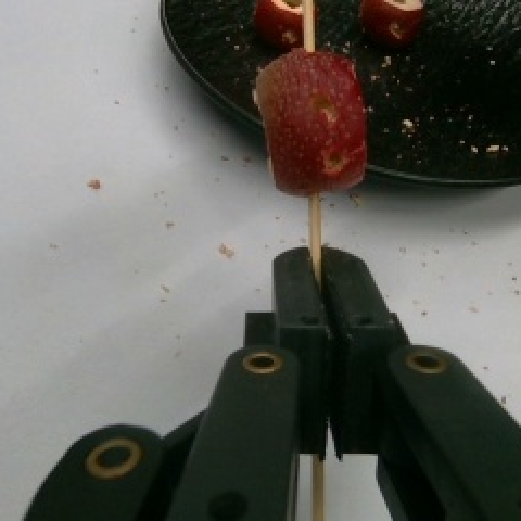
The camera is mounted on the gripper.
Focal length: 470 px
(1) What's the distance between the black slate plate near <493, 90> and the red cored fruit near <307, 87>?
Solution: About 187 millimeters, straight-line.
(2) For a two-finger grasp, how wide is the red cored fruit near <307, 87>?
Solution: Looks like 18 millimeters.
(3) As seen in the photo, which lies farther from the camera: the black slate plate or the red cored fruit near <307, 87>?
Solution: The black slate plate is the more distant one.
